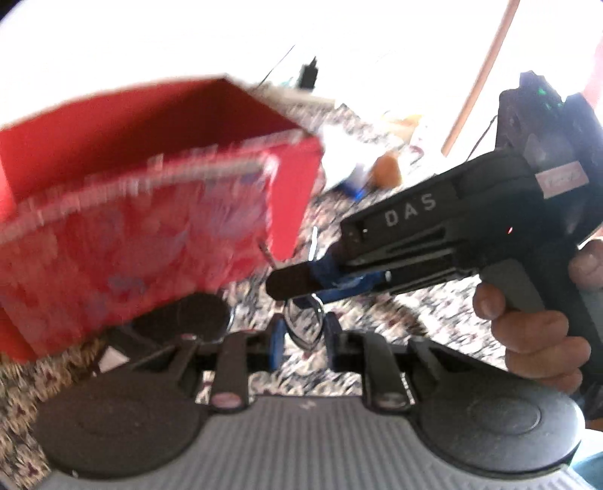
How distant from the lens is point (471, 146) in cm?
148.5

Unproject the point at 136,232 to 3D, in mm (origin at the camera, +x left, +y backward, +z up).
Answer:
(98, -135, 10)

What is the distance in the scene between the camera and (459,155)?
151.5 cm

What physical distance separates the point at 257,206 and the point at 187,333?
0.11 meters

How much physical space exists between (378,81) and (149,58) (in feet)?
2.39

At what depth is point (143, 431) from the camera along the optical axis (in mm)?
44

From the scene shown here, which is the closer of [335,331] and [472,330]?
[335,331]

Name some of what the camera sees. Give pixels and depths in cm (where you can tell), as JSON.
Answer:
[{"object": "small metal clip", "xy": [304, 327]}, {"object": "open red box", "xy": [150, 241], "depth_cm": 14.6}]

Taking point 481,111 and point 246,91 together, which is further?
point 481,111

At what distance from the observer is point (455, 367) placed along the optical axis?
74 mm

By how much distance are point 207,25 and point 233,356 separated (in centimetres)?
66.9

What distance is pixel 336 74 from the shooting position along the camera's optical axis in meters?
0.72

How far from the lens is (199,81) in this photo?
0.26 meters

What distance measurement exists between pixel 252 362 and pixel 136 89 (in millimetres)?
290

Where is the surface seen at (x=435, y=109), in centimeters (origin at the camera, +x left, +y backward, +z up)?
(-59.1, -112.2, 67.4)

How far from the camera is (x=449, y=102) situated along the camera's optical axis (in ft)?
3.78

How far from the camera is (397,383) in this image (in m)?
0.07
